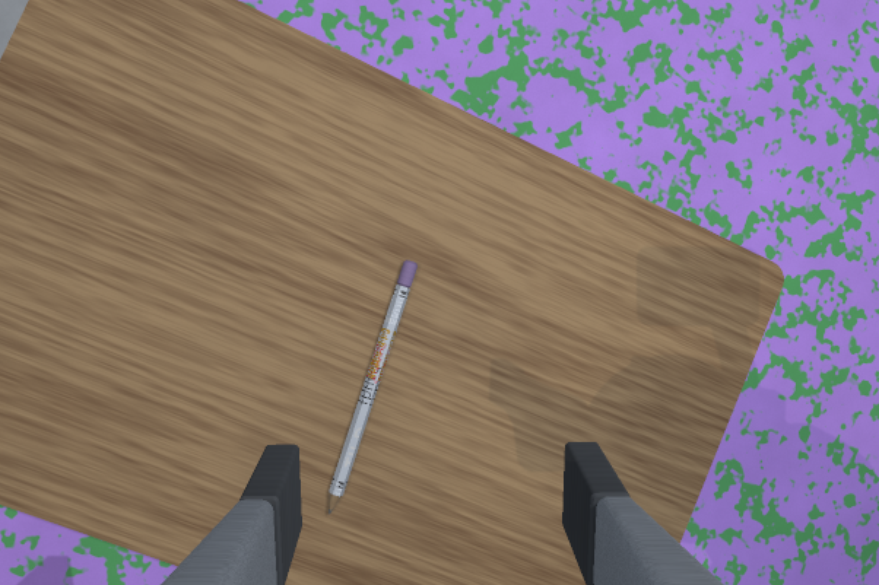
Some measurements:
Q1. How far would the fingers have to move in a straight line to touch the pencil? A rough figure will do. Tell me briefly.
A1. About 192 mm.

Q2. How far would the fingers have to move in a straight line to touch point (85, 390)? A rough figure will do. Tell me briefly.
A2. About 237 mm.

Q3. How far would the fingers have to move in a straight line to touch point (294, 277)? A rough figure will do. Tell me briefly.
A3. About 205 mm.

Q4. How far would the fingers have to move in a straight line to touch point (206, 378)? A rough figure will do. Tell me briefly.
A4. About 212 mm.

